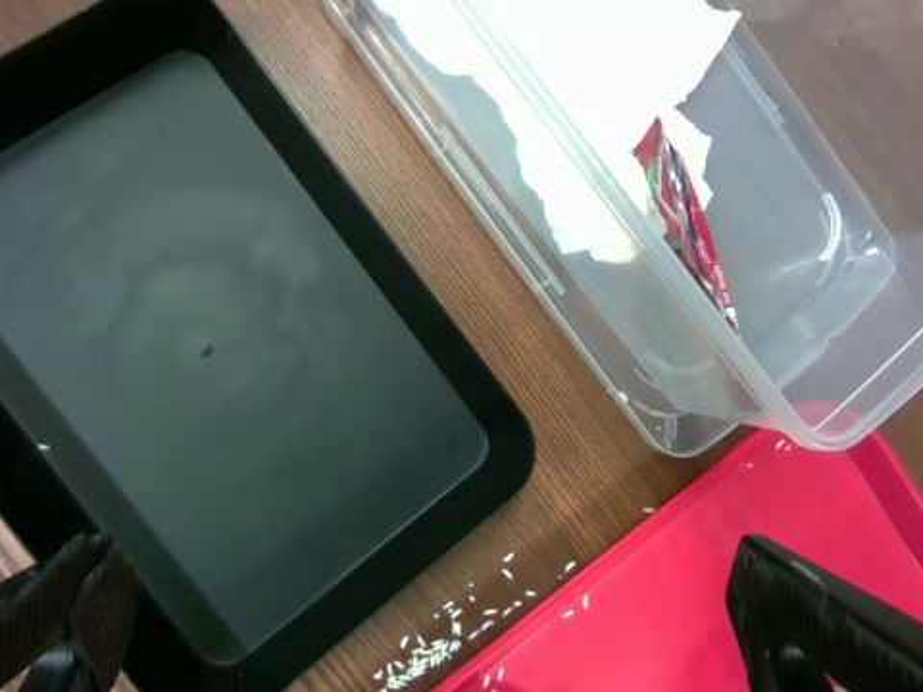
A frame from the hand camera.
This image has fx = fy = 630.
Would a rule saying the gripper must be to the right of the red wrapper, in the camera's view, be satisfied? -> no
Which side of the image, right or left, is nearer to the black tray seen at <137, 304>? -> left
